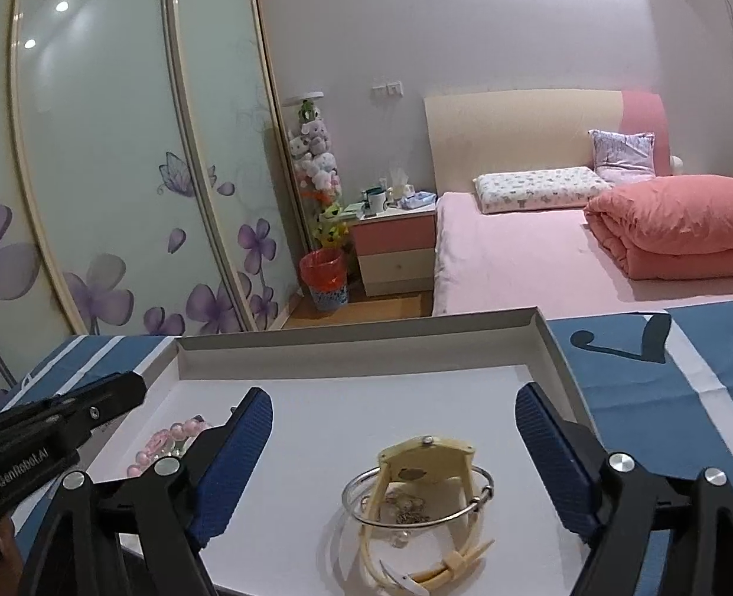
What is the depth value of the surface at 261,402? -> 0.11 m.
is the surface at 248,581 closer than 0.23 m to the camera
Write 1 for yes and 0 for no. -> 1
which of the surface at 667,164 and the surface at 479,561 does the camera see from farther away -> The surface at 667,164.
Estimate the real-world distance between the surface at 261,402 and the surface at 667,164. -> 2.39 m.
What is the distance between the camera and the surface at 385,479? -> 0.16 m.
